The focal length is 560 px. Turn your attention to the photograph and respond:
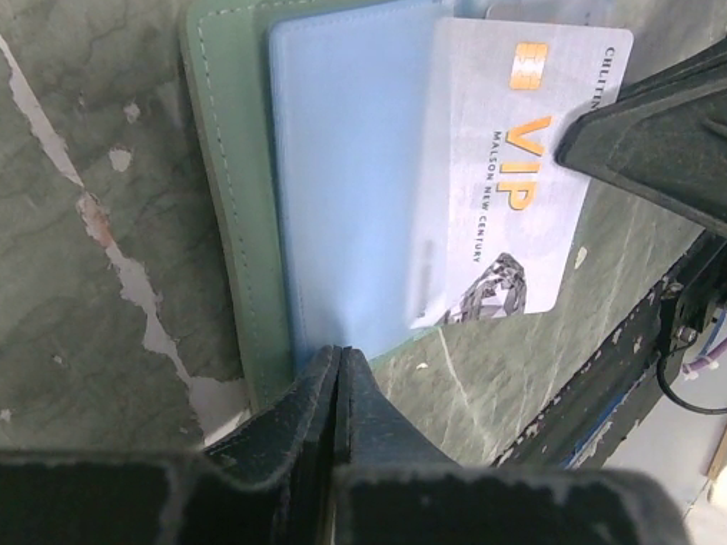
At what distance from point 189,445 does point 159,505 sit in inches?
4.35

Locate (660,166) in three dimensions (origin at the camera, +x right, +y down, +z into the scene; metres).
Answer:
(0.081, -0.029, 0.154)

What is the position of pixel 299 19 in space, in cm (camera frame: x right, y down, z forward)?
(-1.2, -4.7, 10.6)

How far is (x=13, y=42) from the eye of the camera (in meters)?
0.087

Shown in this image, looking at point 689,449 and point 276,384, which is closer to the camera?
point 276,384

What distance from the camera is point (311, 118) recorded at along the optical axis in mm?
115

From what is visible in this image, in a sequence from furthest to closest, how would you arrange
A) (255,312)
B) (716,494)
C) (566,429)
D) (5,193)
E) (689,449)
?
1. (716,494)
2. (689,449)
3. (566,429)
4. (255,312)
5. (5,193)

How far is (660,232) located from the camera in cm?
30.9

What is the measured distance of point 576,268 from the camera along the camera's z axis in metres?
0.249

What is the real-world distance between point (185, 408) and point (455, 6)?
116 mm

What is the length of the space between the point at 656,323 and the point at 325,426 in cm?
32.3

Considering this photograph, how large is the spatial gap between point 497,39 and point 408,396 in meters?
0.114

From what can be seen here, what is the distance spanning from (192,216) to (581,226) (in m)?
0.178

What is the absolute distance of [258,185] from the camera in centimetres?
11.5

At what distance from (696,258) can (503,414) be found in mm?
204

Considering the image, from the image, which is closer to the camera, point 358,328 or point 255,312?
point 255,312

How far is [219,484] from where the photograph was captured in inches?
1.50

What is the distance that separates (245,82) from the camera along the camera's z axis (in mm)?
106

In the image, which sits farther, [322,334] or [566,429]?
[566,429]

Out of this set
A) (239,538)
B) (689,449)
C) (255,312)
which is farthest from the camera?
(689,449)

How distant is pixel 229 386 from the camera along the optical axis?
5.38 inches

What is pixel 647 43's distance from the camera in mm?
229

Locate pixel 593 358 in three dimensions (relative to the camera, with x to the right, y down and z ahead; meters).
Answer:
(0.123, 0.046, 0.299)
